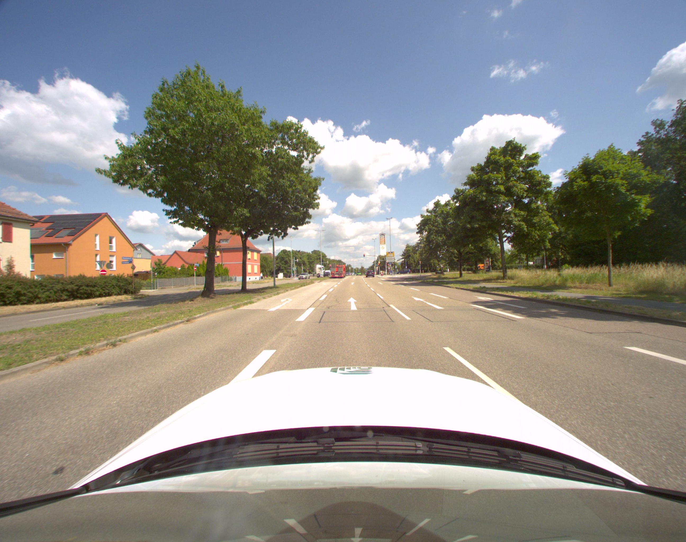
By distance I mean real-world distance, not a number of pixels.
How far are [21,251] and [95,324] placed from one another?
22.6m

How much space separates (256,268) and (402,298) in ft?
150

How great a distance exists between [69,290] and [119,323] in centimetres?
1497

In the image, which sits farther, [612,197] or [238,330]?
[612,197]

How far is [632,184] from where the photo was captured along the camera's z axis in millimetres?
13288

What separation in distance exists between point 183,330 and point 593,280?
896 inches

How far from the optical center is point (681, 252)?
23.9 metres

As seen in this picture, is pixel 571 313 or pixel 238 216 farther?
pixel 238 216

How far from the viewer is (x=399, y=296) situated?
1584 cm

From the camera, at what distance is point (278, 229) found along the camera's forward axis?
19707mm

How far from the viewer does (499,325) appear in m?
7.11

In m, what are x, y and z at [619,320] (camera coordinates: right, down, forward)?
(8.09, 1.50, 7.63)

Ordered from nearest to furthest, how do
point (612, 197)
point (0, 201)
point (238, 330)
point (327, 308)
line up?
1. point (238, 330)
2. point (327, 308)
3. point (612, 197)
4. point (0, 201)

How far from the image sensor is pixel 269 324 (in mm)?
7610

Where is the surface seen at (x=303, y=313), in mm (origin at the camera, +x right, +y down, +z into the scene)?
(-1618, 1604, 9410)

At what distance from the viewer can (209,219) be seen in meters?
15.5

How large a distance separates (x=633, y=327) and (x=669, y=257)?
94.7 feet

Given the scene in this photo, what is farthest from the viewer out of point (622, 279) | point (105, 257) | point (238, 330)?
point (105, 257)

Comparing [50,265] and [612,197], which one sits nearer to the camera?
[612,197]

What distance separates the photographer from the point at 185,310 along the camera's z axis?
9916 millimetres

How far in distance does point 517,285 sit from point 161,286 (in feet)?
121

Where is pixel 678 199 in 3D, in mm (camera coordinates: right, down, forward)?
(33129, -6875, 25709)

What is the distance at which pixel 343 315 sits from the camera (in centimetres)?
888
